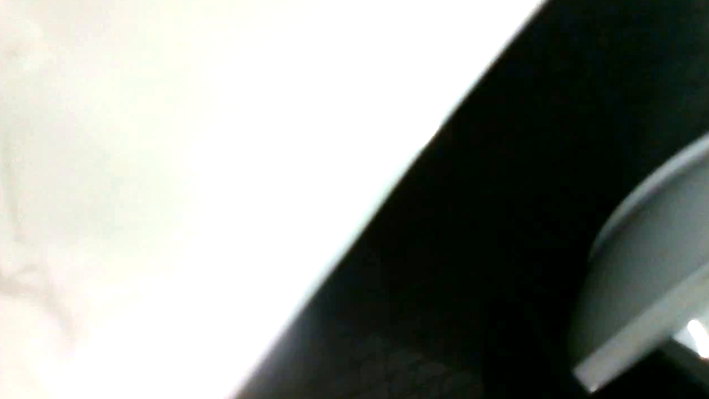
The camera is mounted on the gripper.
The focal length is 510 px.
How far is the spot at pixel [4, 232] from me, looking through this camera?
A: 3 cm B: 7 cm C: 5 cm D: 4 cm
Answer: B: 7 cm
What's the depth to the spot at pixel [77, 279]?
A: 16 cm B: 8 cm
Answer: B: 8 cm
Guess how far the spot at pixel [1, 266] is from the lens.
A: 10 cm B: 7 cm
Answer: B: 7 cm
